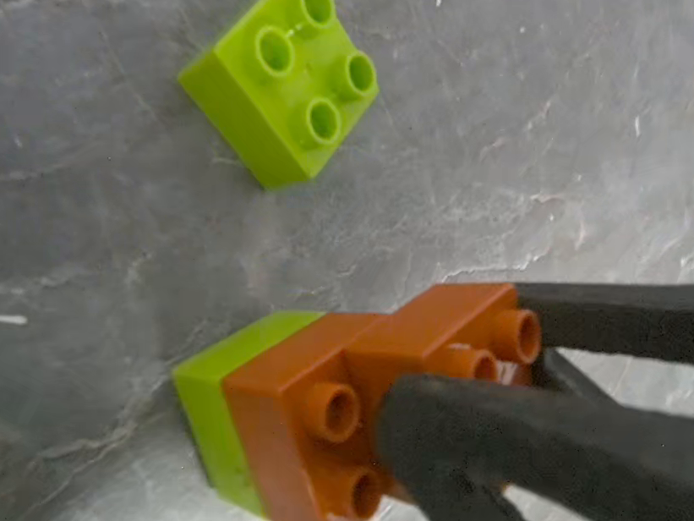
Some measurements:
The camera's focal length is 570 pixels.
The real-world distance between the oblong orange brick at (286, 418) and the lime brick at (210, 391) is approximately 0.023 m.
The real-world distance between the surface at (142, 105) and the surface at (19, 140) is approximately 0.025 m.
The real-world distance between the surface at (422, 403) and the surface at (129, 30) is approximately 0.095 m.
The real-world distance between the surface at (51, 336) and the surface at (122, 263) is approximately 0.019 m.
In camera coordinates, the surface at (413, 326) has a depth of 0.102 m.
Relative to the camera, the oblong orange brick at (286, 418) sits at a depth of 0.097 m.
